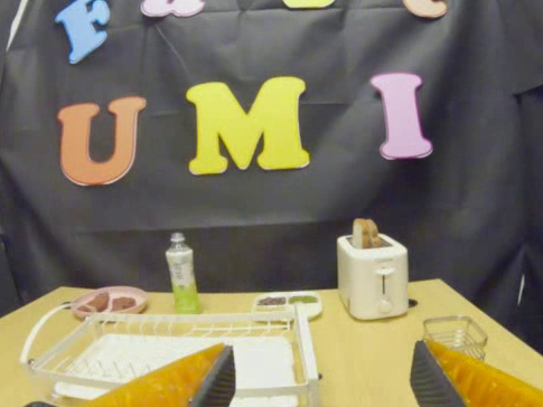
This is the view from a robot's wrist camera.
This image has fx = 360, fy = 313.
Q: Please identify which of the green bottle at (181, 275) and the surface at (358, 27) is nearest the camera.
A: The green bottle at (181, 275).
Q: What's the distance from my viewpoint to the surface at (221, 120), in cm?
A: 103.6 centimeters.
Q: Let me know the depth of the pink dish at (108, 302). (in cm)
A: 84.1 centimeters.
